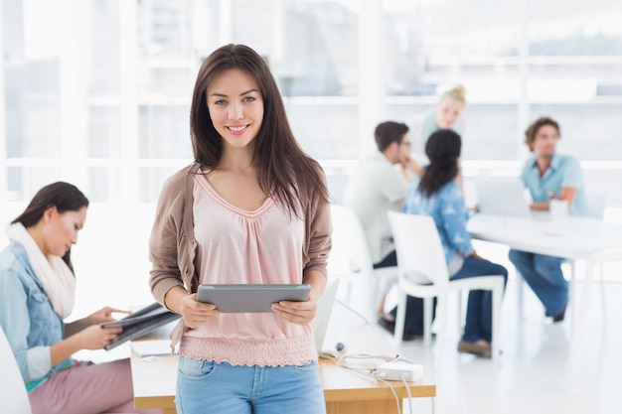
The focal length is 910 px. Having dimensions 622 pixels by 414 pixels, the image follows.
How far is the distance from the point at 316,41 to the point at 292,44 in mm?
207

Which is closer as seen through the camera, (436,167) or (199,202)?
(199,202)

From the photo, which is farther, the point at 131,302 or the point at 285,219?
the point at 131,302

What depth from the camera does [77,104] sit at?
8.05m

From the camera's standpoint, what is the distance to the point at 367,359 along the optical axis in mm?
2611

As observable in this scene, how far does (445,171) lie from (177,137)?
3.76 meters

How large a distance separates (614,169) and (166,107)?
3.87 m

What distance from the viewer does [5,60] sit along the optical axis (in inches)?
305

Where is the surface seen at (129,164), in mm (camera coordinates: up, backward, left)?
(382, -8102, 1620)

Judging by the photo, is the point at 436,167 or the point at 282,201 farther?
the point at 436,167

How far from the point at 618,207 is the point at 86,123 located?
15.2 ft

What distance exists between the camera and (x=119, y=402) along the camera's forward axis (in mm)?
2977

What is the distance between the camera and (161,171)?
26.7ft

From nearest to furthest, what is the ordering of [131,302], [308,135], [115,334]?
[115,334] < [131,302] < [308,135]

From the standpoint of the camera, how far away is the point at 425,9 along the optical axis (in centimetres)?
760

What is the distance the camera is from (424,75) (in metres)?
7.64

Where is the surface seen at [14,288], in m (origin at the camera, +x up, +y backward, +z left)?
(-0.26, -2.87, 0.94)

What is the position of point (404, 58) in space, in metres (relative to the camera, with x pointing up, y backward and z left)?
(1.26, -7.67, -0.79)

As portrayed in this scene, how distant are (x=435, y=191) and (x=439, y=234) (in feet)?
0.81

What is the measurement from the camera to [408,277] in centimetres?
506

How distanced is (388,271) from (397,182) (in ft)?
1.78

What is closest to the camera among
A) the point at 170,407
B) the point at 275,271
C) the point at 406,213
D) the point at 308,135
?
the point at 275,271

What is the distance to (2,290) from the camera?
2.86 m
